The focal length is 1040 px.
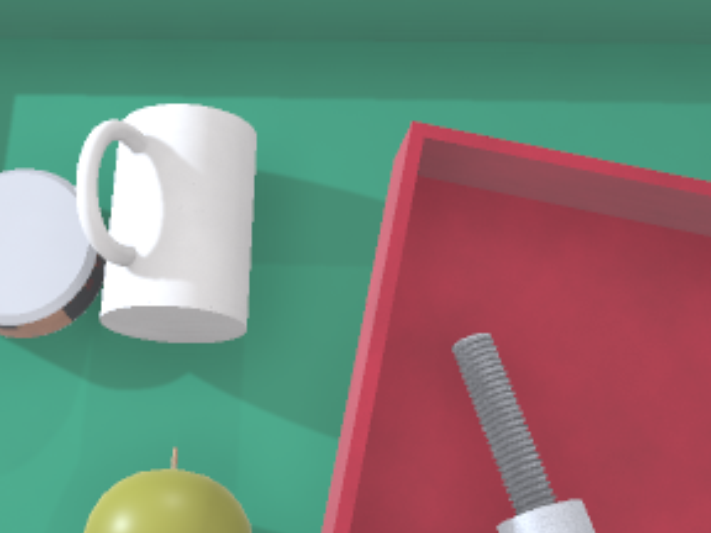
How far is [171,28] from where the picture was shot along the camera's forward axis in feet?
1.905

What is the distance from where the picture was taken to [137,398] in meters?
0.528

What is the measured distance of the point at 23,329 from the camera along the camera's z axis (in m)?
0.515

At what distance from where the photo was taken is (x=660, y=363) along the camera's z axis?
516 millimetres

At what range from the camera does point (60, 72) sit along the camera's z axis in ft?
1.917

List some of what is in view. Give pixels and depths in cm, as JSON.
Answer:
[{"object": "can", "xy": [18, 255], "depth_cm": 51.3}, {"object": "bin", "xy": [650, 418], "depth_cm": 51.1}]
